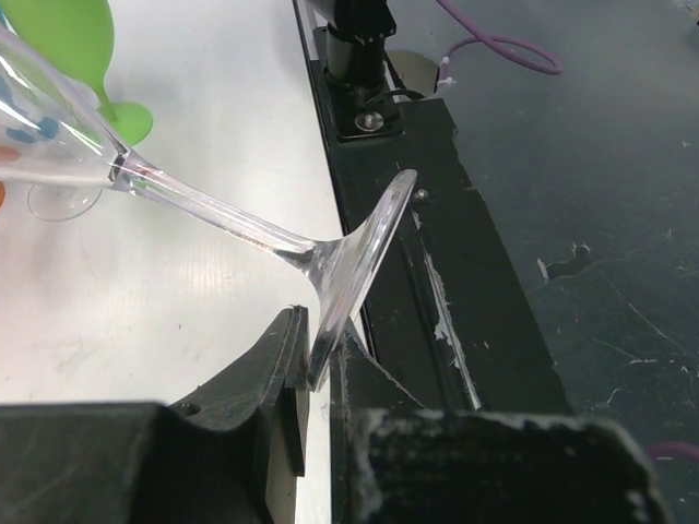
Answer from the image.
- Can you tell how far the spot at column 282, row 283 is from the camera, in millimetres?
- 402 millimetres
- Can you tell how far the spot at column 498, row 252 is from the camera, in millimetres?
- 425 millimetres
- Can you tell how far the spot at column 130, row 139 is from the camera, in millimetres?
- 481 millimetres
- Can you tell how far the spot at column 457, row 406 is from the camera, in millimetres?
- 352 millimetres
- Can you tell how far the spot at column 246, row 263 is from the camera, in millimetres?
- 412 millimetres
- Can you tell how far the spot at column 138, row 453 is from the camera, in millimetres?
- 31 millimetres
